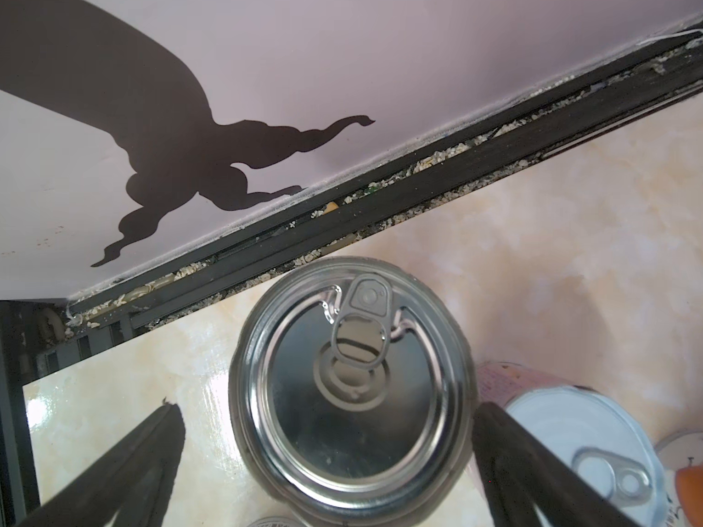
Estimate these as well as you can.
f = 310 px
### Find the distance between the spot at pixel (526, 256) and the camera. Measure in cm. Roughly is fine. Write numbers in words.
Twenty-two centimetres.

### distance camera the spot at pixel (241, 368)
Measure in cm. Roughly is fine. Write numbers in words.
Eleven centimetres.

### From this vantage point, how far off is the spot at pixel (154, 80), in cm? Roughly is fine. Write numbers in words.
Twelve centimetres.

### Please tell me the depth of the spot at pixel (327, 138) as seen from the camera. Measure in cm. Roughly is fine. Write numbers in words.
Twenty-two centimetres.

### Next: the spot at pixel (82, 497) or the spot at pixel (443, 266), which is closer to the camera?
The spot at pixel (82, 497).

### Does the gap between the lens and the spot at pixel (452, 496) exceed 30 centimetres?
No.

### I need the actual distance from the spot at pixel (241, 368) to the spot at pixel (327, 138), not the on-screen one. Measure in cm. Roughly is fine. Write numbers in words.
Seventeen centimetres.

